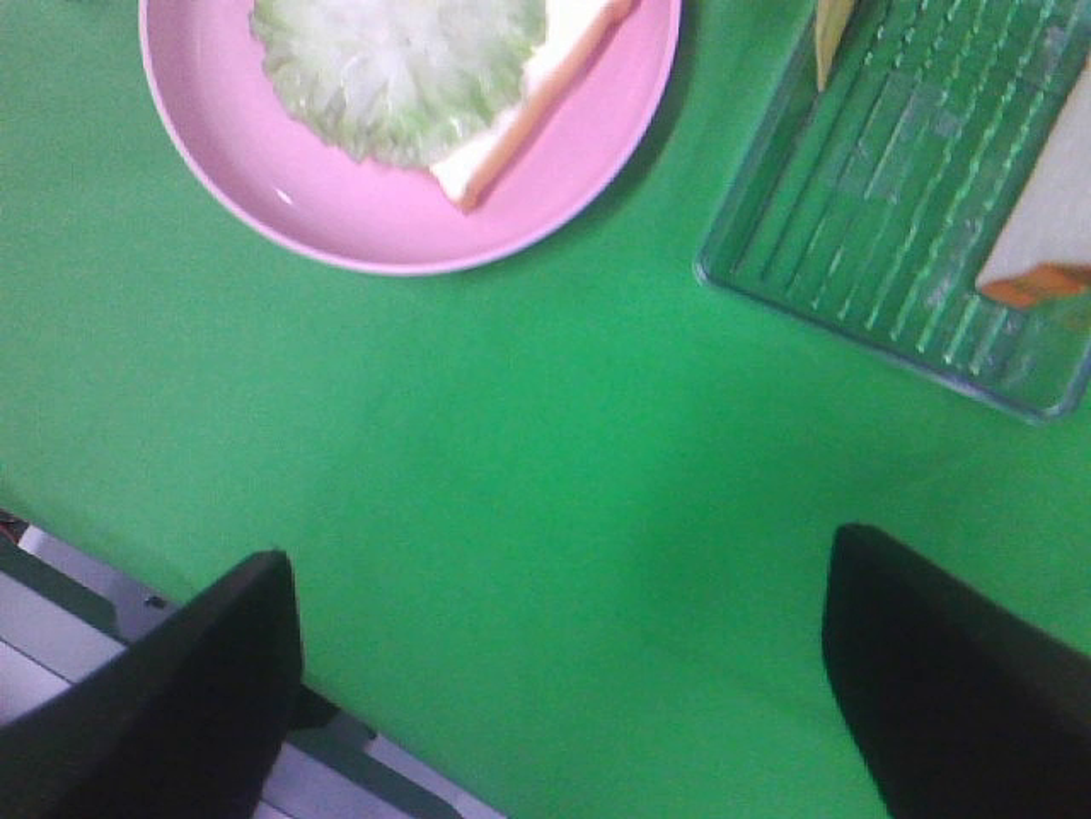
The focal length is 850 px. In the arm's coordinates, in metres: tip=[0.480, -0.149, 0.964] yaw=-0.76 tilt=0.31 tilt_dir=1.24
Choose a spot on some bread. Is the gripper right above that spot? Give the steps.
Bread: pixel (582, 24)
Spot straight below the gripper: (605, 410)
Gap right in the image ≈ -0.010 m
Gap up in the image ≈ 0.147 m
Image right, in the arm's axes = (cos(yaw), sin(yaw)) = (cos(-0.76), sin(-0.76)) = (0.725, -0.689)
Image up, in the arm's axes = (-sin(yaw), cos(yaw)) = (0.689, 0.725)
Move = gap right × image right + gap up × image up = -0.010 × (0.725, -0.689) + 0.147 × (0.689, 0.725) = (0.094, 0.113) m
Target = tip + move = (0.480, -0.149) + (0.094, 0.113) = (0.574, -0.036) m
Distance to move = √(0.094² + 0.113²) = 0.147 m
Lined up (within 0.02 m)? 0.147 ≥ 0.02, so no
